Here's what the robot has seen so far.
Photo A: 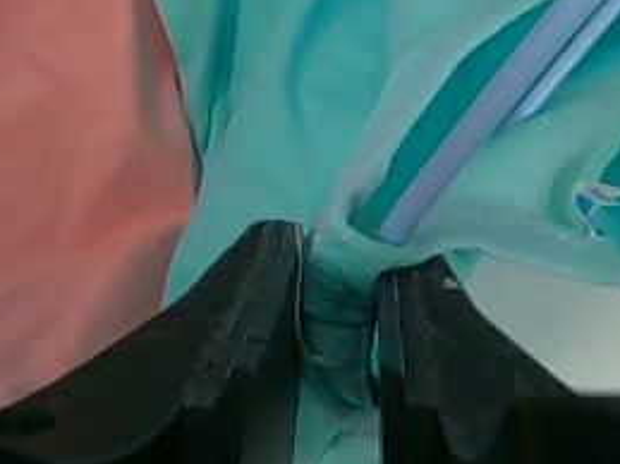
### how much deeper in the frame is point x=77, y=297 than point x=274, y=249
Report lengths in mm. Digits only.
232

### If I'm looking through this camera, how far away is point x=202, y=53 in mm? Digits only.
402

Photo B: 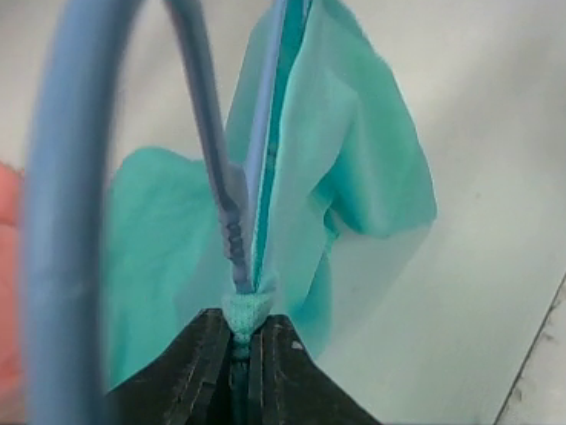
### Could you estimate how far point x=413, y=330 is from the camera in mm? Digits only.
483

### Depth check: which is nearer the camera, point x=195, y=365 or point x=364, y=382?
point x=195, y=365

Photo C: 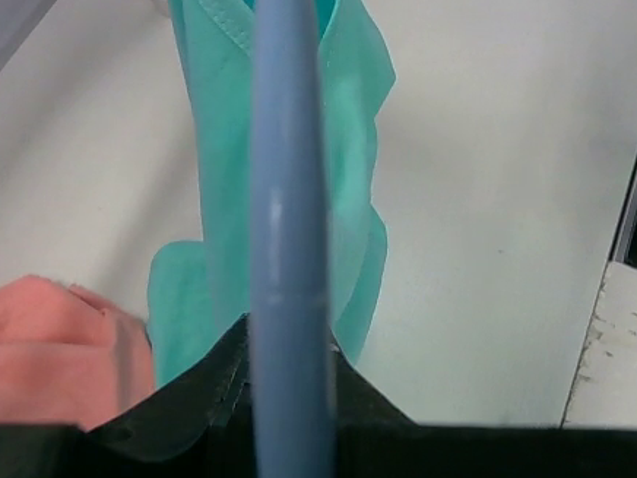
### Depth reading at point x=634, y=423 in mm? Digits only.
470

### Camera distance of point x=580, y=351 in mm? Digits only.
499

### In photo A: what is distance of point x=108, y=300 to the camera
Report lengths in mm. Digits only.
370

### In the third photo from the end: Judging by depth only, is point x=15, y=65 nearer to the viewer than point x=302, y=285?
No.

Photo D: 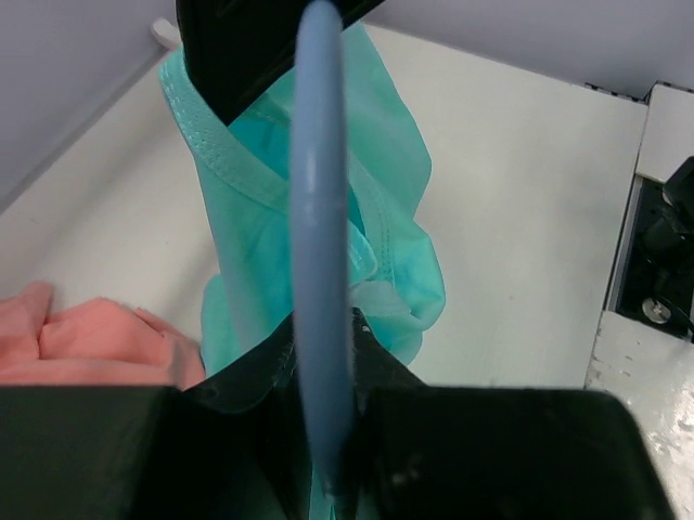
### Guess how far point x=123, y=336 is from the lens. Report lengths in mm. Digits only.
433

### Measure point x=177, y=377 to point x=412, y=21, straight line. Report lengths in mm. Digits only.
653

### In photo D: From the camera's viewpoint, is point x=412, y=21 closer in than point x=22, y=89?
No.

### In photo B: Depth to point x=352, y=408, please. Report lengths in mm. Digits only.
85

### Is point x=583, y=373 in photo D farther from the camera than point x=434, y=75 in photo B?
No.

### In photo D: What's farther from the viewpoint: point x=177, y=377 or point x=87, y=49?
point x=87, y=49

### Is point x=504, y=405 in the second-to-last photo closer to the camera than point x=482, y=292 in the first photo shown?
No.

